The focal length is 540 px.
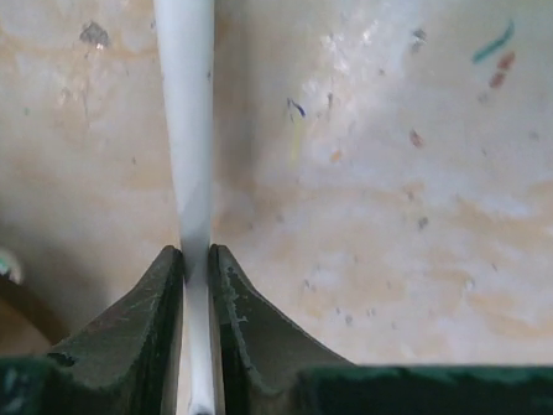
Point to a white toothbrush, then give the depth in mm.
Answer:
(184, 68), 129 mm

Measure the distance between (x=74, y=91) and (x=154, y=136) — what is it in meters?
0.026

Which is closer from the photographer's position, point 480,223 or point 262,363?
point 262,363

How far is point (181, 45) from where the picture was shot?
0.127m

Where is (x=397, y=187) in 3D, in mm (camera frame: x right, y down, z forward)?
(35, -6, 164)

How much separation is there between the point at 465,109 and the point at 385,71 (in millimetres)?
26

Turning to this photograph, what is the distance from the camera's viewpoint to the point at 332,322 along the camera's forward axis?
189mm

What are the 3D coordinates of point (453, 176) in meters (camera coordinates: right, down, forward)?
(0.051, -0.009, 0.163)

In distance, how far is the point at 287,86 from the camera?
0.146 meters

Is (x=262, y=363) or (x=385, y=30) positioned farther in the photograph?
(x=385, y=30)

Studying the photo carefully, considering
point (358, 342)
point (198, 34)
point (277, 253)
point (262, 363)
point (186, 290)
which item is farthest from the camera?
point (358, 342)

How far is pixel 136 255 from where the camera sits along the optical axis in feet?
0.563

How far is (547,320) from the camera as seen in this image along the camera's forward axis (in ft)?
0.631

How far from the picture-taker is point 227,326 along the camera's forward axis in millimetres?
91

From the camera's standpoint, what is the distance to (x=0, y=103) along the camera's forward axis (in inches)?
5.64

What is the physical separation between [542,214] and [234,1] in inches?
4.40

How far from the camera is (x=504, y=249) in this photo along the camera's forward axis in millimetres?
177

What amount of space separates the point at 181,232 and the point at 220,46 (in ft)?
0.169
